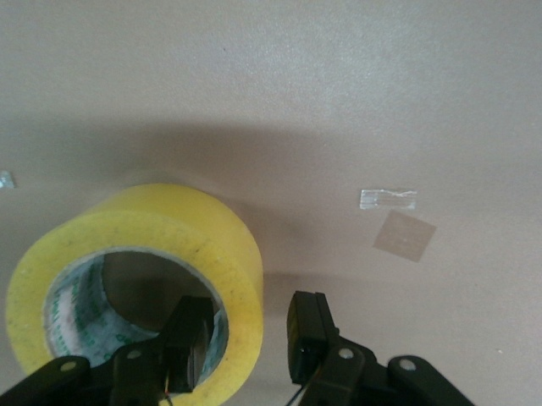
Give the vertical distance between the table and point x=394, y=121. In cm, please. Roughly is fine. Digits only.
0
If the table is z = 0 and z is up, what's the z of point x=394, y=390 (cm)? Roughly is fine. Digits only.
9
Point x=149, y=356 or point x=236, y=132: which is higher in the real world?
point x=149, y=356
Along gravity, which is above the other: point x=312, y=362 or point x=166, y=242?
point x=312, y=362
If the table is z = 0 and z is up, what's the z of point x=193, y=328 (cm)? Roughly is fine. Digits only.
7
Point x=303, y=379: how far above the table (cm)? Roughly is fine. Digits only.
8
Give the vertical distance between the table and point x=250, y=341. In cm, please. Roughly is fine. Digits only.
5
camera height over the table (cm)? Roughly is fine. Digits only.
17
